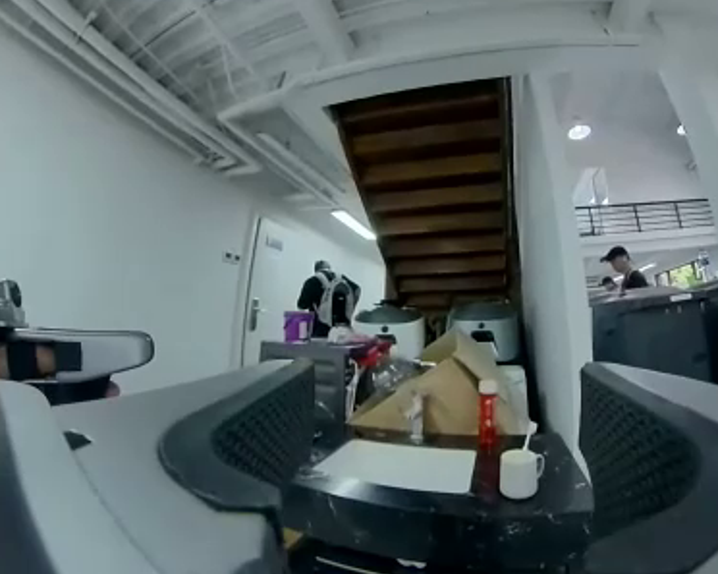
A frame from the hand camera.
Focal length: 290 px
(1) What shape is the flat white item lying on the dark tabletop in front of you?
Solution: Roughly rectangular
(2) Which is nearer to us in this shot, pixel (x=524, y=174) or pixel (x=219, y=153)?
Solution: pixel (x=524, y=174)
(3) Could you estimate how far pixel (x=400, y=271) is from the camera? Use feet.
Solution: 9.9 feet
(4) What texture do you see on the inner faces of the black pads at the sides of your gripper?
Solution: They have a grid-like texture of small raised or recessed cells.
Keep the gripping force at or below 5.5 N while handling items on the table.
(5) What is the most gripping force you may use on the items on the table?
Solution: I may use at most 5.5 N of gripping force.
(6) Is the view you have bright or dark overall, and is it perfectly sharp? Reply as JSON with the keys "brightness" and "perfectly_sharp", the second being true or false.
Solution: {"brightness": "bright", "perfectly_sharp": false}
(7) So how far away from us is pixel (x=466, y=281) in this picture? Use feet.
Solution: 9.5 feet
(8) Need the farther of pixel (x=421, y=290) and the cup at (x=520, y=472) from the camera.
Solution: pixel (x=421, y=290)
